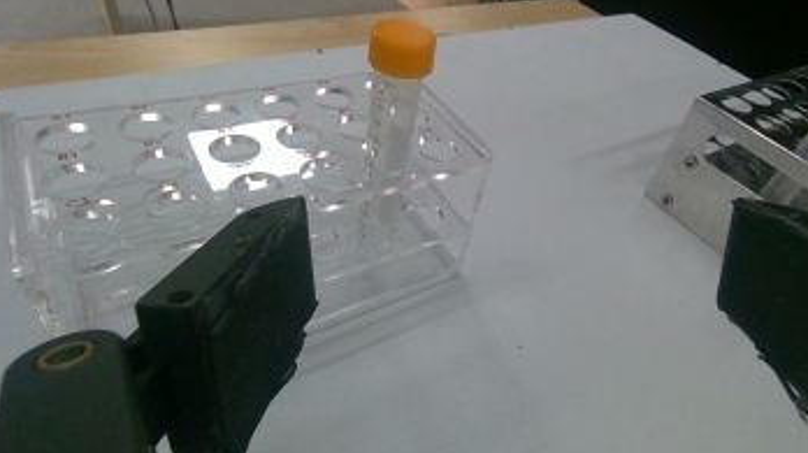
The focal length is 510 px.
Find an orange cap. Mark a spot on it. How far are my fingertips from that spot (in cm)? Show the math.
Where the fingertips would meet: pixel (508, 225), depth ~ 11.2 cm
Orange cap: pixel (405, 40), depth ~ 15.5 cm
Forward = object depth - fingertip depth = 15.5 - 11.2 = 4.3 cm
Right of the fingertips ~ -2.8 cm
Down from the fingertips ~ -5.6 cm
Total distance = sqrt(forward**2 + right**2 + down**2) = sqrt(4.3**2 + (-2.8)**2 + (-5.6)**2) = 7.6 cm
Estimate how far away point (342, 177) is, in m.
0.18
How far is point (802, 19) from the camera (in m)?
0.95
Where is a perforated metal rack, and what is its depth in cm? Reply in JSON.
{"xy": [748, 119], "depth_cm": 27.4}
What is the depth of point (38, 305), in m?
0.13
